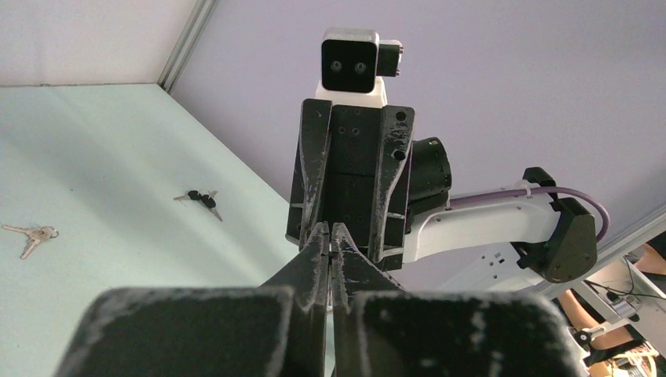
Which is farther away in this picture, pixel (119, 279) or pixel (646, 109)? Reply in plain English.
Between pixel (119, 279) and pixel (646, 109), the more distant from the lens is pixel (646, 109).
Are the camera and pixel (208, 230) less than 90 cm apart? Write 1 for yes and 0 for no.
1
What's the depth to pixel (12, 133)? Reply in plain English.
Pixel (12, 133) sits 48.9 cm from the camera.
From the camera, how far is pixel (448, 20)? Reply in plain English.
From the lens, pixel (448, 20) is about 67.0 cm away.
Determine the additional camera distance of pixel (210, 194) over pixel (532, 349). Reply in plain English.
Pixel (210, 194) is farther from the camera than pixel (532, 349) by 63.9 cm.
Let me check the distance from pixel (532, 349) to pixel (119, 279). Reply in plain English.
The segment joining pixel (532, 349) and pixel (119, 279) has a length of 51.7 cm.
